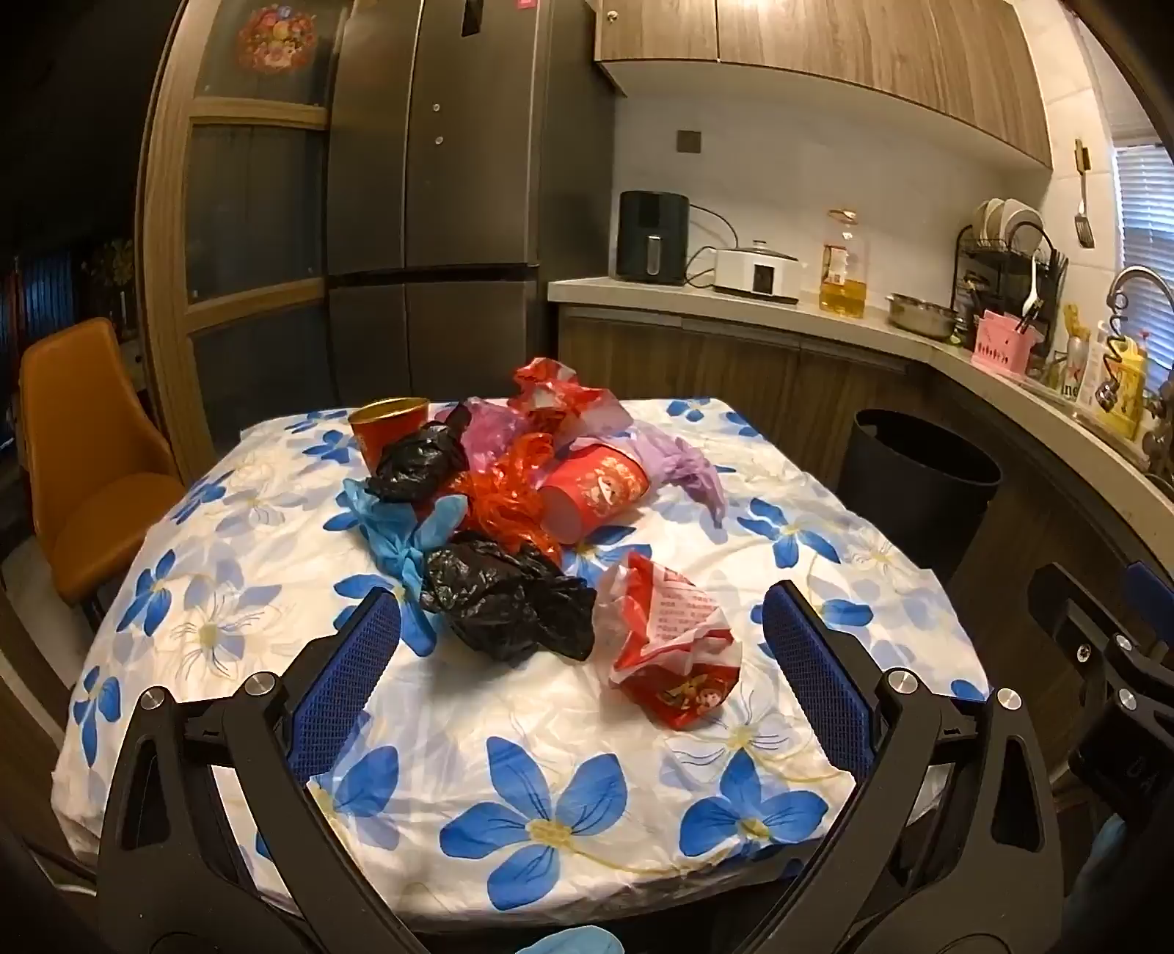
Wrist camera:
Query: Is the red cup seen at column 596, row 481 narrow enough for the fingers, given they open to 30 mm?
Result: no
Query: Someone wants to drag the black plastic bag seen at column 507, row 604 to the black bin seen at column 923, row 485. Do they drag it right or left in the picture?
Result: right
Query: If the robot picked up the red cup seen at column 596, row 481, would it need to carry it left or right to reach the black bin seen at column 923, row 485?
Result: right
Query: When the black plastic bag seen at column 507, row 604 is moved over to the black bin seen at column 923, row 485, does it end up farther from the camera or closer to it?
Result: farther
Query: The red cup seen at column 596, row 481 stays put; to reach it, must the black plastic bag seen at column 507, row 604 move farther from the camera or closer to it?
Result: farther
